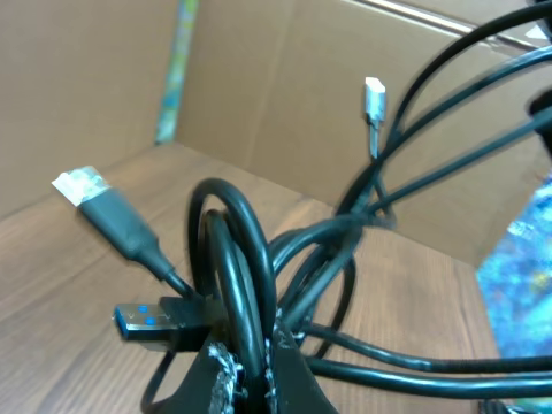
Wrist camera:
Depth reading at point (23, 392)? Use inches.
14.0 inches

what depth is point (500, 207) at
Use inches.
31.7 inches

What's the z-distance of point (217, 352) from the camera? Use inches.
2.9 inches

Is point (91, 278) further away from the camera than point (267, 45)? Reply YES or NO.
NO

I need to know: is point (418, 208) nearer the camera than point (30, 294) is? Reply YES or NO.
NO

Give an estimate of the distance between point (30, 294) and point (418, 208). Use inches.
29.6 inches

